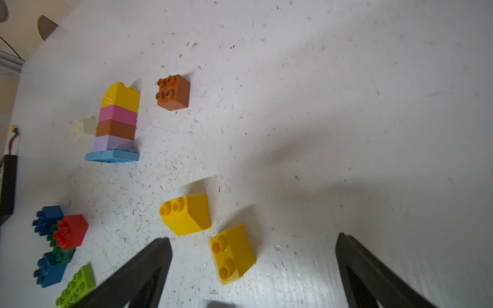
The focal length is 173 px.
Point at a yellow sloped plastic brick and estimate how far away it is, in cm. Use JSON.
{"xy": [232, 256], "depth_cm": 12.7}
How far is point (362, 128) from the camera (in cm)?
13.5
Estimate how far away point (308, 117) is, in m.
0.153
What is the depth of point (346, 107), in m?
0.142
